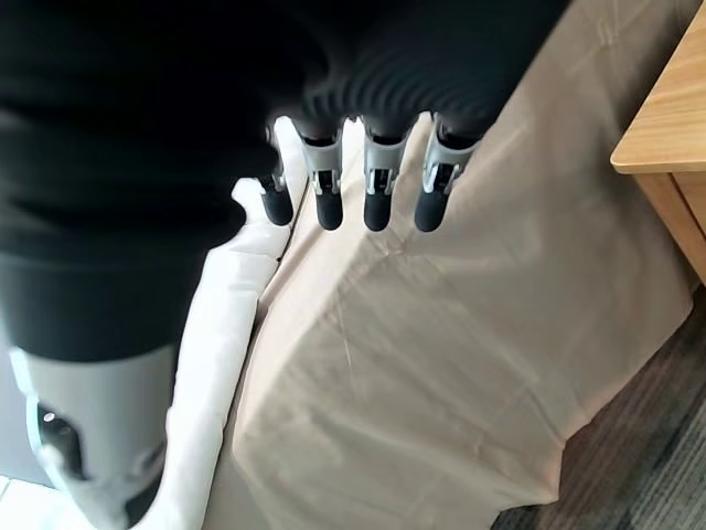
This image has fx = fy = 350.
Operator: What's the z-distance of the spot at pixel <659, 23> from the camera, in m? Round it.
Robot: 0.34 metres.
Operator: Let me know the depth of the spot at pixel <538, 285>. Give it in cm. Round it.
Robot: 40 centimetres or so.
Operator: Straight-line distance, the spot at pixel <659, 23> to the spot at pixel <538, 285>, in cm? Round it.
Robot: The distance is about 29 centimetres.
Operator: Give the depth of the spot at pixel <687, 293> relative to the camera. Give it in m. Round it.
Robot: That's 0.44 metres.
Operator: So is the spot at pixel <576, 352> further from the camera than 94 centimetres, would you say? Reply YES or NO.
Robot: NO
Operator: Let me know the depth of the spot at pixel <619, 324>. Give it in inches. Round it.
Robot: 17 inches, roughly.
